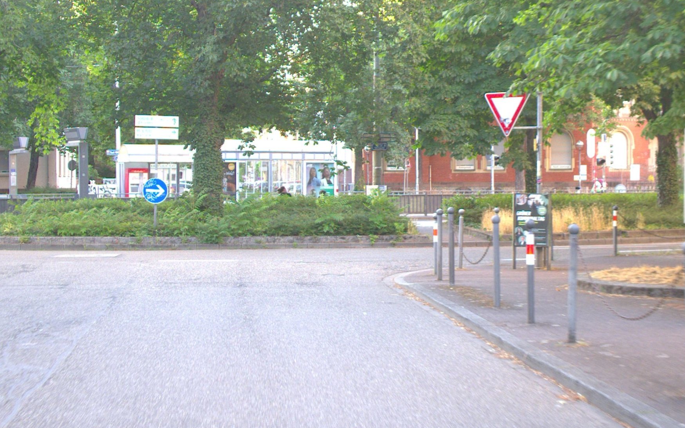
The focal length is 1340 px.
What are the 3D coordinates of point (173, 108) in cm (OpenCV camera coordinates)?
(-425, -265, 3388)

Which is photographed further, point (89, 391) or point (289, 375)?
point (289, 375)

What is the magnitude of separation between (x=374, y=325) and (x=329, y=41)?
21.5 meters

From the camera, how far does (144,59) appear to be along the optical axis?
1260 inches

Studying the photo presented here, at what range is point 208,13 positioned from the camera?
3360 centimetres

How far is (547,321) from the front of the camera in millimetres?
13533

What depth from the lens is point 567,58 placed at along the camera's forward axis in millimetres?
15865

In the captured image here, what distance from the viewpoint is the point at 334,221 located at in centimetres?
3154

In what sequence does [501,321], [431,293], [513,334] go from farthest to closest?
1. [431,293]
2. [501,321]
3. [513,334]

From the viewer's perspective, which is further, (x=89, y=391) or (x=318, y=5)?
(x=318, y=5)

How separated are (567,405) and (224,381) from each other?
8.31 feet

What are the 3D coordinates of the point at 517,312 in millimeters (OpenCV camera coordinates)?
(1889, 1056, 14530)

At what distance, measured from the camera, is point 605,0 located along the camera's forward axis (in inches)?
629

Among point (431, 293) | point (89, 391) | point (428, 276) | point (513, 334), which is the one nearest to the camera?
point (89, 391)

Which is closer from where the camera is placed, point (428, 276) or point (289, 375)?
point (289, 375)

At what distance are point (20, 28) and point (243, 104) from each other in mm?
6452

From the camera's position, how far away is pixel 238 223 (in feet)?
103

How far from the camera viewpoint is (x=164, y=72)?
31.7 metres

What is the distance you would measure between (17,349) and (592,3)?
9.61 metres

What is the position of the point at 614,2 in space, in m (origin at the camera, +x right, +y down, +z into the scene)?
(3.12, -2.41, 15.43)

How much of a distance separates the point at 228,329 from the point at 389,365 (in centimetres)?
263

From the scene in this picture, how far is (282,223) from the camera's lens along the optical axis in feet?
103

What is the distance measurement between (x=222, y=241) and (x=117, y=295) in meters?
13.8
